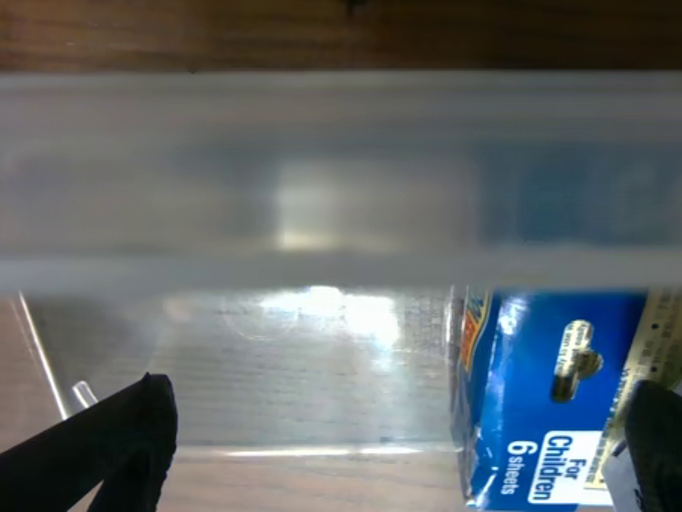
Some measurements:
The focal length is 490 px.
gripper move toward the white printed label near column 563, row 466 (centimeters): 4.1 right, 3.0 down, 1.5 forward
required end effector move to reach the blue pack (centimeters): 3.2 right, 0.7 up, 1.6 forward
